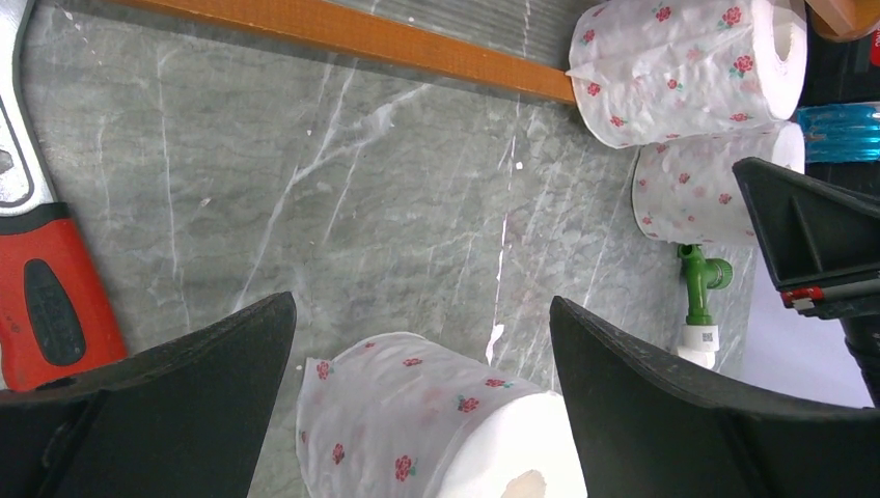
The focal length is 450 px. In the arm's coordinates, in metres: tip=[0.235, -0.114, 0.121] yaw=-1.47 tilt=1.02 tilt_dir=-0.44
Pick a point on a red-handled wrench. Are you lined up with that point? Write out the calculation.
Red-handled wrench: at (59, 329)
Spot straight below the gripper: (289, 272)
Offset right in the image ≈ -0.094 m
Offset up in the image ≈ -0.014 m
Image right, in the arm's axes = (cos(yaw), sin(yaw)) = (cos(-1.47), sin(-1.47)) = (0.101, -0.995)
Image up, in the arm's axes = (-sin(yaw), cos(yaw)) = (0.995, 0.101)
Move = offset right × image right + offset up × image up = -0.094 × (0.101, -0.995) + (-0.014) × (0.995, 0.101) = (-0.023, 0.092) m
New position = tip + move = (0.235, -0.114) + (-0.023, 0.092) = (0.212, -0.022) m
Distance to move = √((-0.023)² + 0.092²) = 0.095 m
Lined up (within 0.02 m)? 0.095 ≥ 0.02, so no
